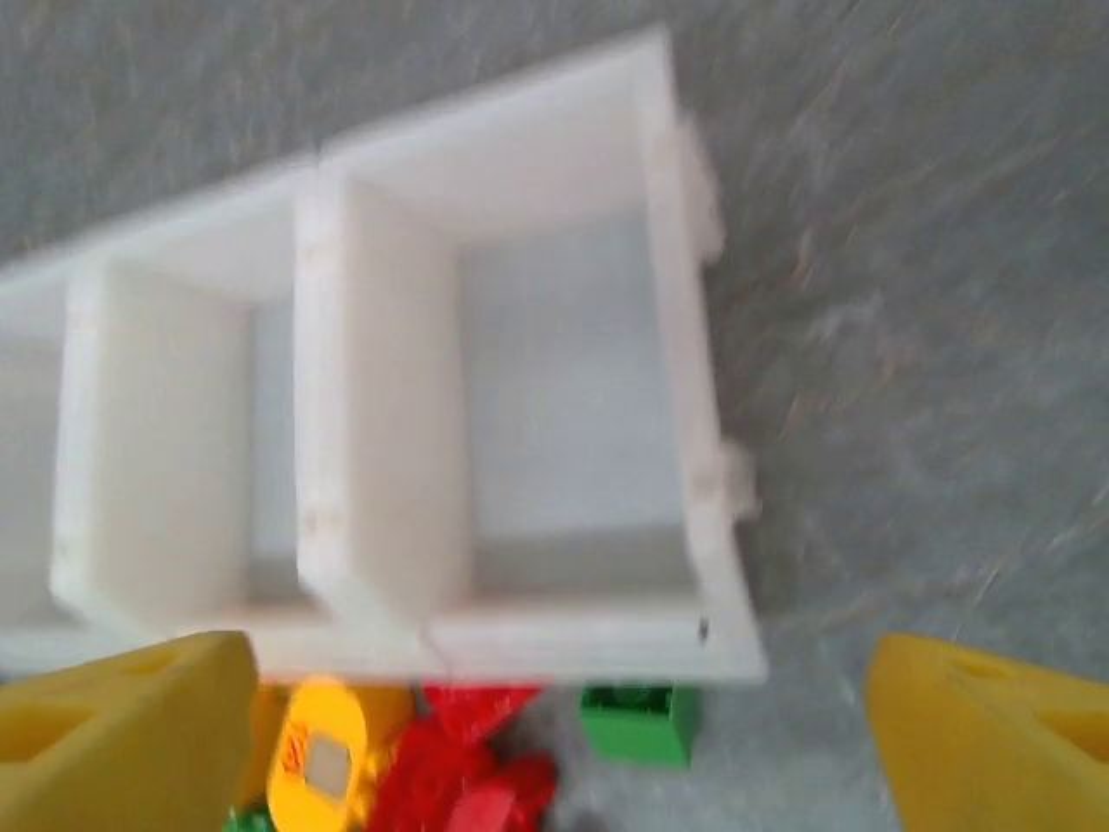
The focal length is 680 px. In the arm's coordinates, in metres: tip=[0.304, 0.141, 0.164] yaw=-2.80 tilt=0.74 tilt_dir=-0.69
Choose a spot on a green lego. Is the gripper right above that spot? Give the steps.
Green lego: at (645, 727)
Where the gripper would land: (711, 599)
Error right in the picture ≈ -0.031 m
Error up in the picture ≈ -0.044 m
Picture right, in the arm's axes = (cos(yaw), sin(yaw)) = (cos(-2.80), sin(-2.80)) = (-0.942, -0.335)
Picture up, in the arm's axes = (-sin(yaw), cos(yaw)) = (0.335, -0.942)
Move = error right · picture right + error up · picture up = -0.031 · (-0.942, -0.335) + (-0.044) · (0.335, -0.942) = (0.014, 0.052) m
Goal = tip + move = (0.304, 0.141) + (0.014, 0.052) = (0.318, 0.193) m
Length of the move = √(0.014² + 0.052²) = 0.054 m
Lined up (within 0.02 m)? 0.054 ≥ 0.02, so no
